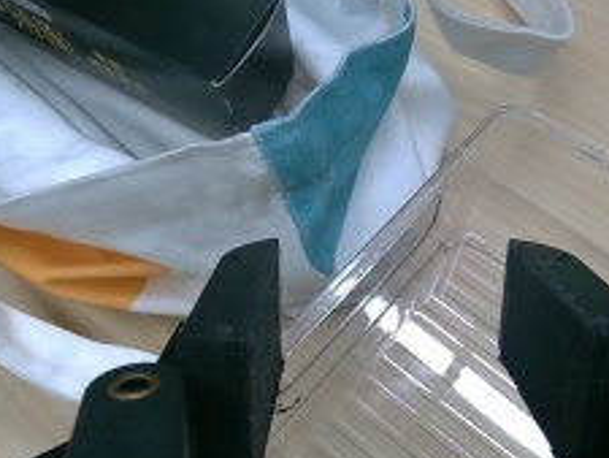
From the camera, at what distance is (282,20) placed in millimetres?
241

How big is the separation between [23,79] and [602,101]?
0.289m

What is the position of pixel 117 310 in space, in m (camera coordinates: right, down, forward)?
(-0.075, 0.033, 0.241)

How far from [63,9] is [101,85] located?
44 mm

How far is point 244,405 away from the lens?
73 millimetres

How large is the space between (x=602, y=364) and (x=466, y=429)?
0.515 ft

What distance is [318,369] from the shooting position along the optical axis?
0.744 ft

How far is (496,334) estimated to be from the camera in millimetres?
233

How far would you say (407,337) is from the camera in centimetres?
23.3

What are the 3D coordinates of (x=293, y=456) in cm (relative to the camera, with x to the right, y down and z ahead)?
(-0.4, 8.2, 20.9)

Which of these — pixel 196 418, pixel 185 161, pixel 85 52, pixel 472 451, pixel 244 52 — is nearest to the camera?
pixel 196 418

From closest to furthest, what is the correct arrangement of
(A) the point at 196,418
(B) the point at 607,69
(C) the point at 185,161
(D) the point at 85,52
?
(A) the point at 196,418 → (C) the point at 185,161 → (D) the point at 85,52 → (B) the point at 607,69

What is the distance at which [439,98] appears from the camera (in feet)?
0.851

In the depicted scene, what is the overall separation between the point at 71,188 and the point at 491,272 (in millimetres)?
167

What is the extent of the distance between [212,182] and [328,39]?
0.128 m

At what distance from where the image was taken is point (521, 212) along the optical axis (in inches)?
10.51

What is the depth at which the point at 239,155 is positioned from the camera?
0.548 feet

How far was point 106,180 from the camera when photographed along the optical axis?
177 mm

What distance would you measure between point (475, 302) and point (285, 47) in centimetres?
13.3

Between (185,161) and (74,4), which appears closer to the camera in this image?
(185,161)

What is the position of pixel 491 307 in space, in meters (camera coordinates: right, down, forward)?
(0.078, 0.033, 0.240)

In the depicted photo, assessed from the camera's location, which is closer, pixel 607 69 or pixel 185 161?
pixel 185 161

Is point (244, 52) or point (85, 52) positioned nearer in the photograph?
point (244, 52)
